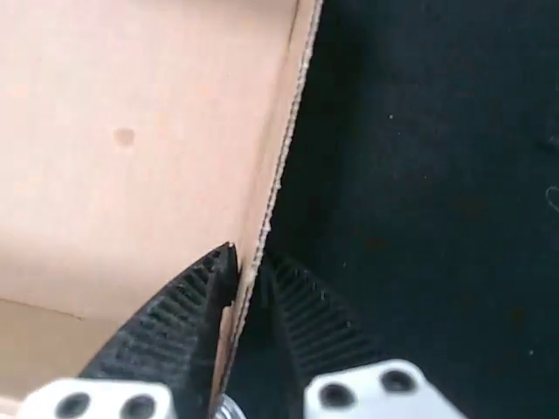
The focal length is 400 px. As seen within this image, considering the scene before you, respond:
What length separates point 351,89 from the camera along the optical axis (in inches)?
5.99

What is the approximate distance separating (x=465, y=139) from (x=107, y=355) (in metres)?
0.142

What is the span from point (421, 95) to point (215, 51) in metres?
0.080

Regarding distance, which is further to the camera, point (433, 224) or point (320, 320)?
point (433, 224)

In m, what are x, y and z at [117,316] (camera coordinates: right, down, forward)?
(-0.061, 0.043, 0.154)

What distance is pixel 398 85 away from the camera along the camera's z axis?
15.3 centimetres

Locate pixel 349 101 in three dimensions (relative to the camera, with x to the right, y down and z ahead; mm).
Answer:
(29, -39, 152)

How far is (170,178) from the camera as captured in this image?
0.151 m

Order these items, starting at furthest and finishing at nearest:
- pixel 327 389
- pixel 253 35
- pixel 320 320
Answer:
1. pixel 253 35
2. pixel 320 320
3. pixel 327 389

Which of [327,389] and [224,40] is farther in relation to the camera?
[224,40]

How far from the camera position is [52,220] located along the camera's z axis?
0.150 meters

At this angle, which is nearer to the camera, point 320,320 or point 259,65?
point 320,320

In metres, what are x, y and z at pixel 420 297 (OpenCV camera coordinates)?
(0.057, 0.036, 0.154)

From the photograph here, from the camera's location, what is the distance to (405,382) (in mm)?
80

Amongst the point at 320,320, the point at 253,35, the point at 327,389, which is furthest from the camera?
the point at 253,35

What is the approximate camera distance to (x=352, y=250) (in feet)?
0.502

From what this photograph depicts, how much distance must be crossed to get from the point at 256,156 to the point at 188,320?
7.2 cm

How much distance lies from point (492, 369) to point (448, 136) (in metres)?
0.093

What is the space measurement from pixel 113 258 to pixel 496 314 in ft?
0.493

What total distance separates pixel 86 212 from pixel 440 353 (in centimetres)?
14.7

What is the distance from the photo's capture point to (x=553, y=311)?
0.156 metres

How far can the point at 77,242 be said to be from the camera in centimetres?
15.1

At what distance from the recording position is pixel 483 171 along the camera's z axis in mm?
154
